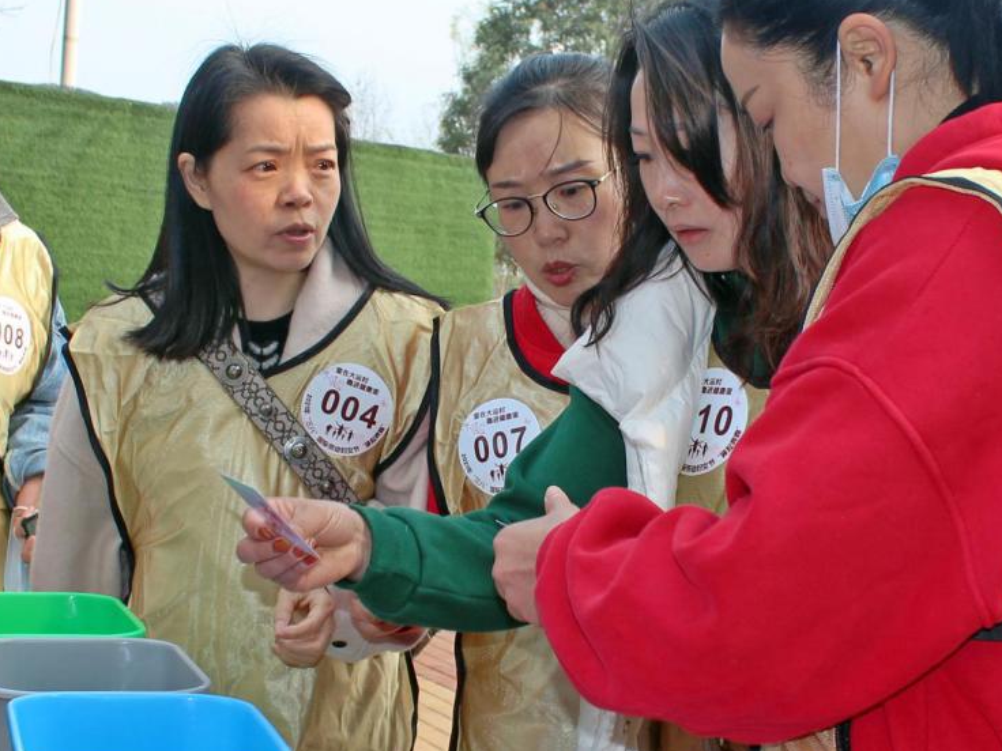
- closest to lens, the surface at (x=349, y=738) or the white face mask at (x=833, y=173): The white face mask at (x=833, y=173).
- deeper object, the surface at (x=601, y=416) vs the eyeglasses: The eyeglasses.
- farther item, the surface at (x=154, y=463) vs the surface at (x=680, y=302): The surface at (x=154, y=463).
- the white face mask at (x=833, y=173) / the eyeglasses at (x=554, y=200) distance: 0.8 m.
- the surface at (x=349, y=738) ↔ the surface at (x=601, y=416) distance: 0.6 m.
